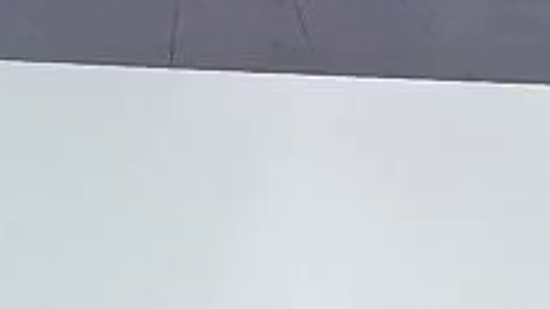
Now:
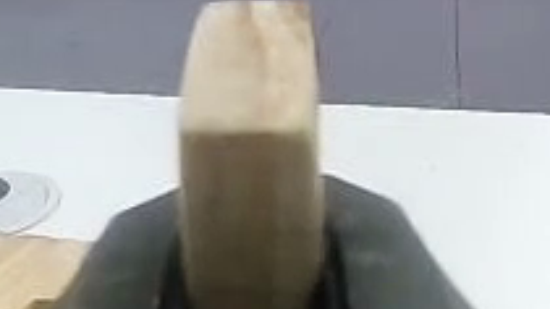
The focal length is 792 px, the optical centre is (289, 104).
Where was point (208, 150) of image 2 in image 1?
moved
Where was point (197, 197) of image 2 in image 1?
moved
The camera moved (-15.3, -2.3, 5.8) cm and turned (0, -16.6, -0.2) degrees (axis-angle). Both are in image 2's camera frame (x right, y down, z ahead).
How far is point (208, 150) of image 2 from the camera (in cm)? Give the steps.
Match in image 1: it moved, so can't triangulate
Estimated depth ≈ 6.8 cm
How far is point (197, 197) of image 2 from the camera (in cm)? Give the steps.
Match in image 1: it moved, so can't triangulate
Estimated depth ≈ 6.9 cm
